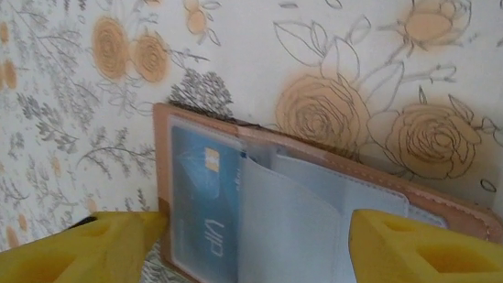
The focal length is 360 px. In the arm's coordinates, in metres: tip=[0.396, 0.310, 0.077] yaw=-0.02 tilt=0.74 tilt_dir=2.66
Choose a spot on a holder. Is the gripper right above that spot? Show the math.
Holder: at (387, 180)
Going straight down, the gripper lands at: (329, 175)
Gap right in the picture ≈ 0.019 m
Gap up in the picture ≈ -0.001 m
Picture right, in the arm's axes = (cos(yaw), sin(yaw)) = (cos(-0.02), sin(-0.02)) = (1.000, -0.020)
Picture up, in the arm's axes = (-sin(yaw), cos(yaw)) = (0.020, 1.000)
Move = gap right × picture right + gap up × picture up = 0.019 × (1.000, -0.020) + (-0.001) × (0.020, 1.000) = (0.019, -0.001) m
Target = tip + move = (0.396, 0.310) + (0.019, -0.001) = (0.415, 0.309) m
Distance to move = √(0.019² + (-0.001)²) = 0.019 m
Lined up (within 0.02 m)? 0.019 < 0.02, so yes
